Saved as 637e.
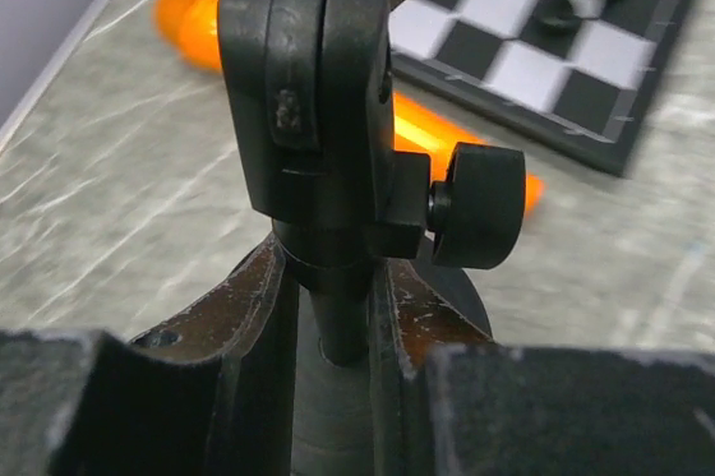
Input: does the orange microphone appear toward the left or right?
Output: Left
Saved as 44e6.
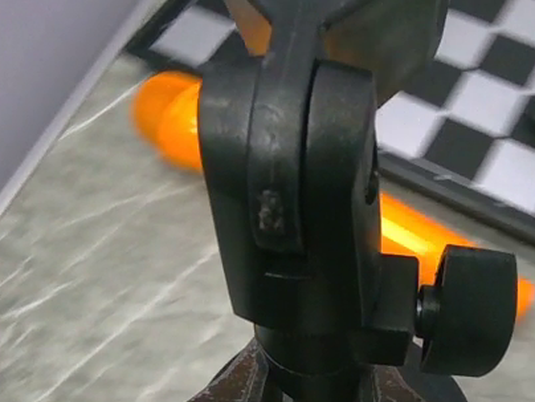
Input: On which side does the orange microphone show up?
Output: Left
